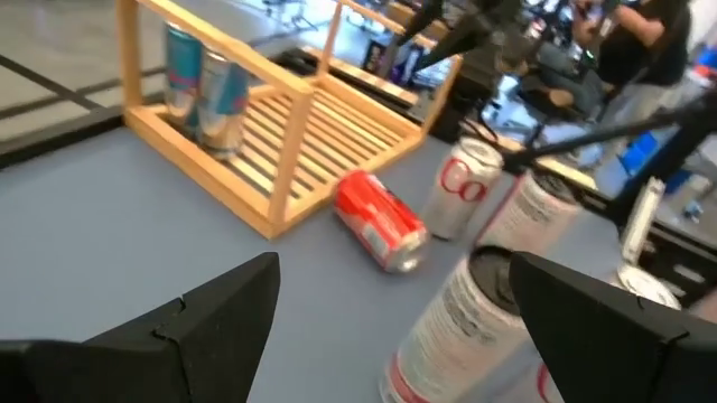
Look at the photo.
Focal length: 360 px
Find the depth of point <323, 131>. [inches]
22.1 inches
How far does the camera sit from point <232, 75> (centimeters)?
36.5 centimeters
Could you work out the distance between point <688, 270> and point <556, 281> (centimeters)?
88.1 centimeters
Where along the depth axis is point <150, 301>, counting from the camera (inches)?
11.2 inches
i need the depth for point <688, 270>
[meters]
0.714 meters
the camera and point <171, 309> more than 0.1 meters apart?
No
